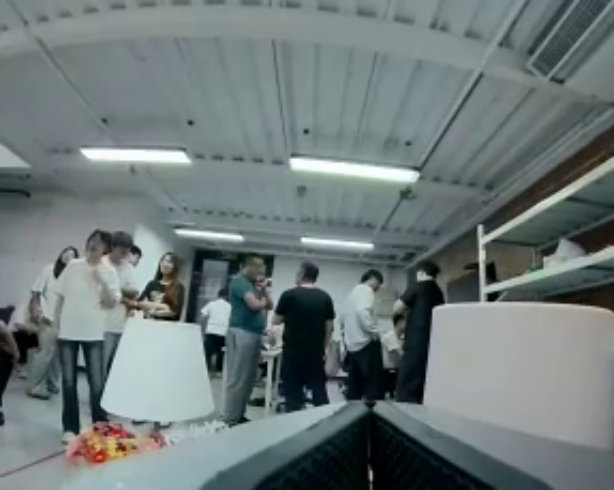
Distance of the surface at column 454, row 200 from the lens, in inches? Around 172.0 in.
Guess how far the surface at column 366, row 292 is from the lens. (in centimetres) About 334.4 cm from the camera.
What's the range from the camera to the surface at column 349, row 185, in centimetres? The depth is 437.9 cm.
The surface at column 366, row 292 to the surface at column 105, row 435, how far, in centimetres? 304.7 cm or so.
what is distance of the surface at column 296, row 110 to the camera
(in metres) Around 2.961 m.
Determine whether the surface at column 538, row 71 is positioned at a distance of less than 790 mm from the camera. No.
